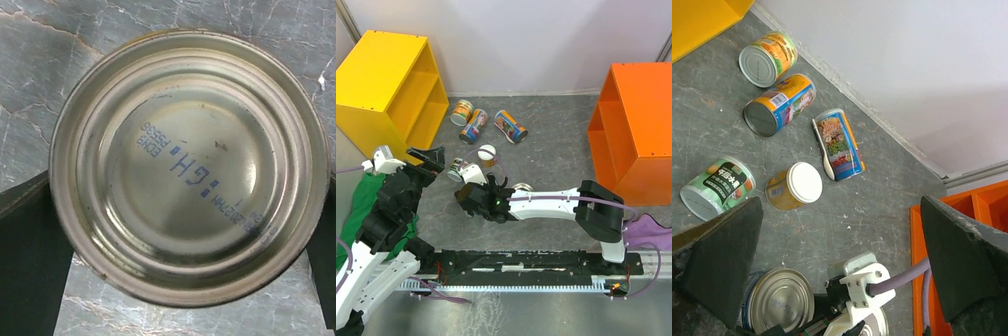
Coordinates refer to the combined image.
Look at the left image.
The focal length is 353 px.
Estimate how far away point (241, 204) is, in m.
0.10
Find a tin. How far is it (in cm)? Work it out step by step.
Position in the image: (189, 152)
Opposite edges: (50, 168), (328, 168)
Size in the image = 328 − 50 = 278 px
Real size ≈ 8.1 cm
Distance from the camera = focal length × real size / size in the image = 353 × 8.1 / 278 = 10.3 cm
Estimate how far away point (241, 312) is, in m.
0.22
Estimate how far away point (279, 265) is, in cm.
10.4
